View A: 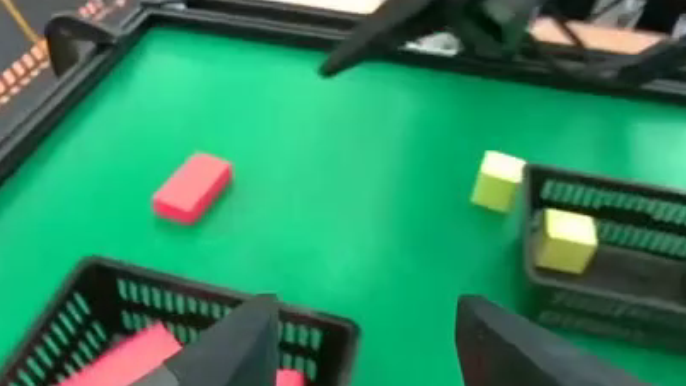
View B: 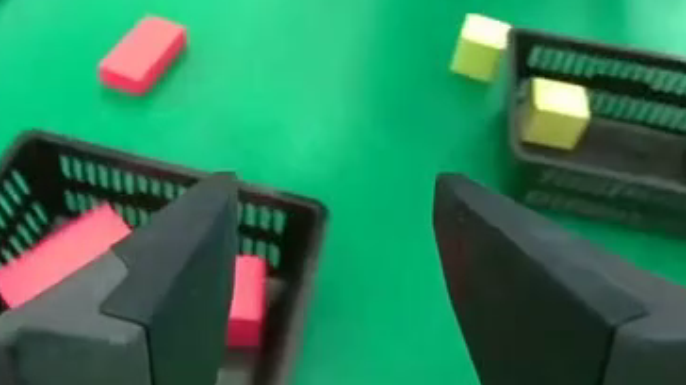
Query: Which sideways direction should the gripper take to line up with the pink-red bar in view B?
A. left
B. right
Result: A.
